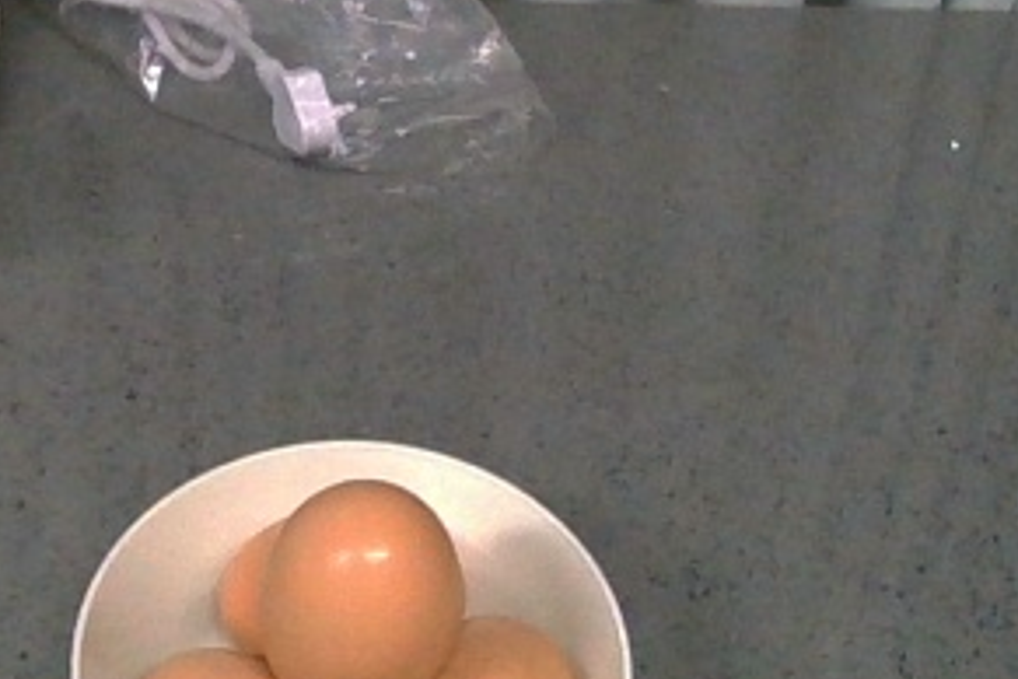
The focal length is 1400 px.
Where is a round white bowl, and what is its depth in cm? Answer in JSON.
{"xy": [152, 603], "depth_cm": 32.3}
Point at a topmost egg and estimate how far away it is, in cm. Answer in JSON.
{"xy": [369, 579], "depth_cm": 27.5}
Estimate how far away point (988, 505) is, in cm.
39.2
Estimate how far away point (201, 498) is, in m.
0.34
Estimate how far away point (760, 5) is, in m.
0.69
